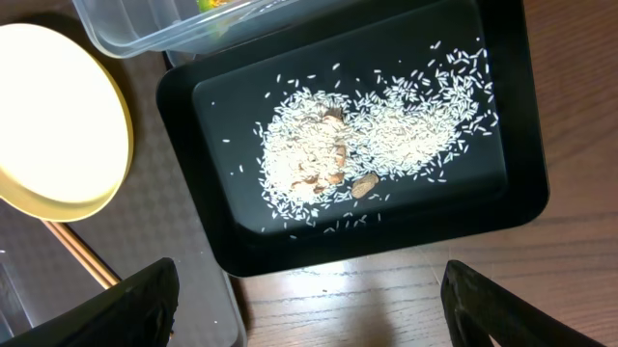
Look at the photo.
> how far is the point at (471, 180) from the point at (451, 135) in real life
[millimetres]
around 44 mm
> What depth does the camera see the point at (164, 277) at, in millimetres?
around 97 mm
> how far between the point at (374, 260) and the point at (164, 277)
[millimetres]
around 237 mm
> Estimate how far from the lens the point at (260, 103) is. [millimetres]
around 276 mm
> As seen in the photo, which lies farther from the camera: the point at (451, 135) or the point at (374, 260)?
the point at (374, 260)
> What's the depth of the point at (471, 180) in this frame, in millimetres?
around 267 mm
